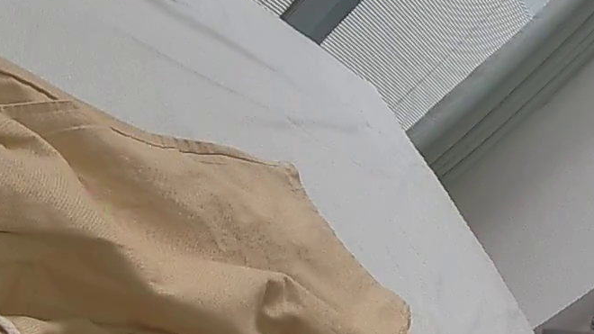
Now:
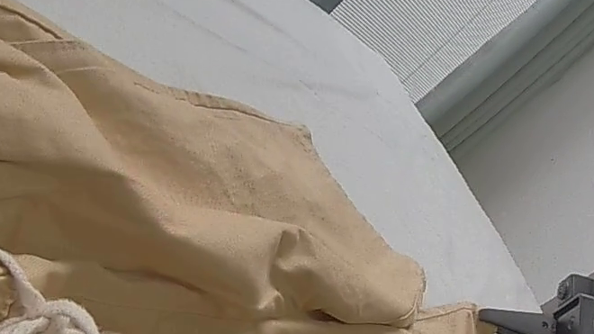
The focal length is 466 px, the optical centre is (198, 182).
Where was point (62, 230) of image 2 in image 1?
[56, 293]
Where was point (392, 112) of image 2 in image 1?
[382, 143]
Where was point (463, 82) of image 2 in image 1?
[454, 107]
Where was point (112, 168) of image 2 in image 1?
[103, 235]
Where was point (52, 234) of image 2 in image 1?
[47, 293]
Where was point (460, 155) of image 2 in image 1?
[452, 179]
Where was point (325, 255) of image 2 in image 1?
[310, 300]
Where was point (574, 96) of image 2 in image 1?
[564, 118]
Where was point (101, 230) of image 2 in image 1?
[92, 293]
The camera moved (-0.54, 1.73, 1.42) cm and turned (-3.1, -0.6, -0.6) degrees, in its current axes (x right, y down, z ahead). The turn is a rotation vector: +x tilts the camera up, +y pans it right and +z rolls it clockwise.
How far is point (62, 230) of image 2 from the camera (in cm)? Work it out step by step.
Same point in image 1: (56, 293)
Lens distortion: too large to triangulate
Depth by eye ~ 17.9 cm
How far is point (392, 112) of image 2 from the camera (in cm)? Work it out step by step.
Same point in image 1: (382, 143)
Lens distortion: too large to triangulate
Depth by eye ~ 100.5 cm
